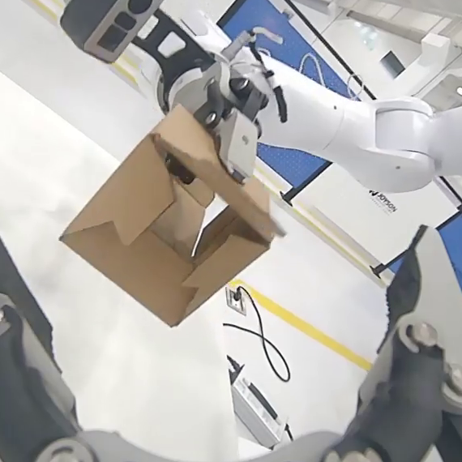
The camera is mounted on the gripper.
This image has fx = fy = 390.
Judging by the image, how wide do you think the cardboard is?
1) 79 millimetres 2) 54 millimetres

1

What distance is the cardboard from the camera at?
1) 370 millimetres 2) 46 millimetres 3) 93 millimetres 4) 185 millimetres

4

